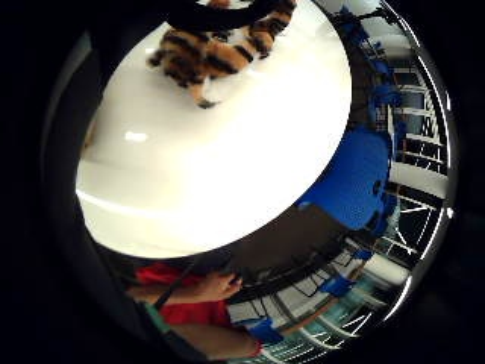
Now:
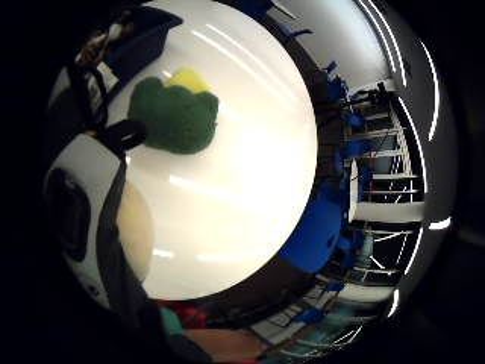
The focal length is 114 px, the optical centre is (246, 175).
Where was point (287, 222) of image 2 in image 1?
[328, 116]
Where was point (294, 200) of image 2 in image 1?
[332, 86]
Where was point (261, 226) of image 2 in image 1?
[280, 97]
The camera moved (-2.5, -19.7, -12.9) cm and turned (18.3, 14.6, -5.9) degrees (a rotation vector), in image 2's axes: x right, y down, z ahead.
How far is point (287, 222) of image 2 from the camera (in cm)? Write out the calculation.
Match in image 1: (328, 116)
Lens distortion: too large to triangulate
Depth ≈ 36.5 cm
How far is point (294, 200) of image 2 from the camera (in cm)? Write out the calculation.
Match in image 1: (332, 86)
Lens distortion: too large to triangulate
Depth ≈ 38.2 cm
